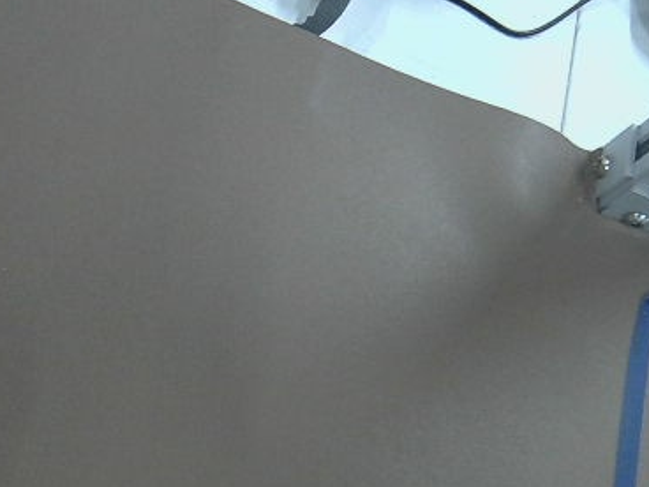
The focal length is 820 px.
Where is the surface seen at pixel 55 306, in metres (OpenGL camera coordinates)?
(-0.087, -0.020, -0.265)

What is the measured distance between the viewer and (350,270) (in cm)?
30.5

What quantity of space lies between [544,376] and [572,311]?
0.032 meters

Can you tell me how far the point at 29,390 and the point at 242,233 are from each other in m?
0.091

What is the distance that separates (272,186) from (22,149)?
88 mm

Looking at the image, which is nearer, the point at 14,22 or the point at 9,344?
the point at 9,344

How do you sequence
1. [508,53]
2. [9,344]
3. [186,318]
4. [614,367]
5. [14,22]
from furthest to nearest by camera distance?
[508,53] > [614,367] > [14,22] > [186,318] > [9,344]

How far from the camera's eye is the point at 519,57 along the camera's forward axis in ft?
1.706

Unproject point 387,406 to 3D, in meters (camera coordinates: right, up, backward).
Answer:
(0.022, -0.058, -0.288)

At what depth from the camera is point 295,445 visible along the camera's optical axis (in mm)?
272

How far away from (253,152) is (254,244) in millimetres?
37

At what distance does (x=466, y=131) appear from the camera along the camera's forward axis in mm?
345

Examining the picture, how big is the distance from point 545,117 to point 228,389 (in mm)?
315

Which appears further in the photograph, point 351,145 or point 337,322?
point 351,145

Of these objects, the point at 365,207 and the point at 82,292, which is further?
the point at 365,207

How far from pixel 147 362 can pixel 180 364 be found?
0.036 feet

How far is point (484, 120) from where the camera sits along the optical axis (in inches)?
13.73

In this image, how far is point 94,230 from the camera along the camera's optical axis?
279 mm

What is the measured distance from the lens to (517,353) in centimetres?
31.4

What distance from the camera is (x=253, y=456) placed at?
26.6cm

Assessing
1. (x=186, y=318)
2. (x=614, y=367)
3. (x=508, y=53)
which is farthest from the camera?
(x=508, y=53)

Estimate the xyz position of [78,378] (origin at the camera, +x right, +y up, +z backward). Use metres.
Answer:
(-0.078, -0.043, -0.258)

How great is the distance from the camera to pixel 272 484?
0.265m
